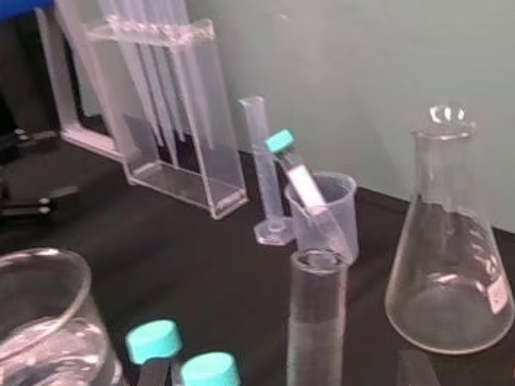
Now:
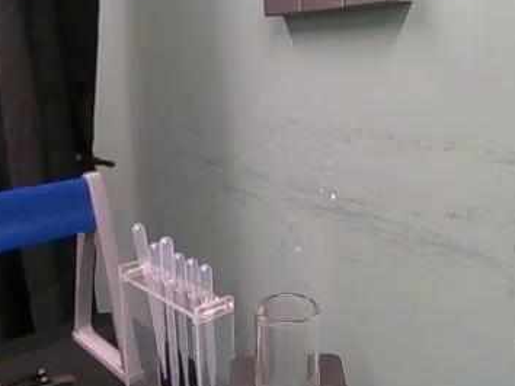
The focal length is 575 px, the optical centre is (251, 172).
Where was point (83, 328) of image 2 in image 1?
[71, 125]
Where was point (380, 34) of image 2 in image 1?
out of view
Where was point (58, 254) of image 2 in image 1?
[32, 66]
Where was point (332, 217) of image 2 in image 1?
out of view
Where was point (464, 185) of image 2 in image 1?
out of view
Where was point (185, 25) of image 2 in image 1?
out of view
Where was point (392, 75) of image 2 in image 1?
out of view
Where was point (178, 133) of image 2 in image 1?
out of view
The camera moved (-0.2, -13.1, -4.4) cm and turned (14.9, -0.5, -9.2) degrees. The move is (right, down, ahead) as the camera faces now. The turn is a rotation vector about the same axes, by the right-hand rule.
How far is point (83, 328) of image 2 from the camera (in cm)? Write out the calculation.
Match in image 1: (71, 125)
Lens distortion: small
Corrected for the turn = (71, 125) rotated by (-14.9, 0.5, 9.2) degrees = (73, 247)
Disparity in y = 247 - 328 = -81 px
Pixels from centre = 247 - 172 = 75 px
Depth = (focal length * move down - pixels from centre * move ahead) / disparity = (575 * (-13.1) - 75 * (-4.4)) / (-81) = (-7532.5 - (-330)) / (-81) = -7202.5 / (-81) = 88.9 cm
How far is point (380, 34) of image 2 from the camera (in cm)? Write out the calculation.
Match in image 1: out of view, so can't triangulate
Depth by eye ~ 82.0 cm
